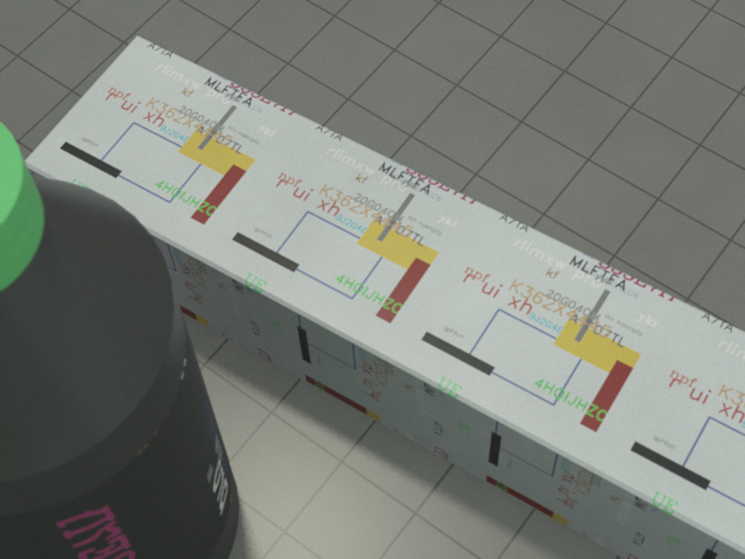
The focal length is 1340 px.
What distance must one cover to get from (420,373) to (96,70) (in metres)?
0.155

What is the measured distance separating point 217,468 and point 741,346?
0.387ft

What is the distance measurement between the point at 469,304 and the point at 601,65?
115mm

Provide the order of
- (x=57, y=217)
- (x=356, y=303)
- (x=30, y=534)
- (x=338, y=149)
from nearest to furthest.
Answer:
(x=57, y=217) → (x=30, y=534) → (x=356, y=303) → (x=338, y=149)

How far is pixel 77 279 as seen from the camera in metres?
0.218

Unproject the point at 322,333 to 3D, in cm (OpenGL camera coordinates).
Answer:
(-1.1, -1.2, -30.7)

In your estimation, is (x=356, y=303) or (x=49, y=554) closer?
(x=49, y=554)

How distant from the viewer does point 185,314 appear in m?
0.349

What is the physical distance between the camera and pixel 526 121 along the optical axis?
37.7 cm

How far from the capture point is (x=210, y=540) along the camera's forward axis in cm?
29.6

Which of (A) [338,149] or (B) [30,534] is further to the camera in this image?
(A) [338,149]

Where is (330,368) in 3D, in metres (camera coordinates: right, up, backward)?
(-0.010, -0.021, -0.321)

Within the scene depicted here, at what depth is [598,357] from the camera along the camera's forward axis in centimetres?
29.6

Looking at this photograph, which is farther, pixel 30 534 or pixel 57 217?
pixel 30 534

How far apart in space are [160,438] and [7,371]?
0.128ft

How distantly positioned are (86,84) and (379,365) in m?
0.142

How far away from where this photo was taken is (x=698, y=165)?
36.8 cm

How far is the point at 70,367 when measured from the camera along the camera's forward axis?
0.218 metres

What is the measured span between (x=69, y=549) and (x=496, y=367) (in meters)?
0.100

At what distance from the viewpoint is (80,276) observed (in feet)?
0.717

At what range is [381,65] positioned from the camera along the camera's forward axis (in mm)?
389

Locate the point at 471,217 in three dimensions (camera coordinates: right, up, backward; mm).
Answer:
(23, 15, -316)

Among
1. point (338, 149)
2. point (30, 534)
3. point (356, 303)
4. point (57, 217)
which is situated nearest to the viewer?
point (57, 217)
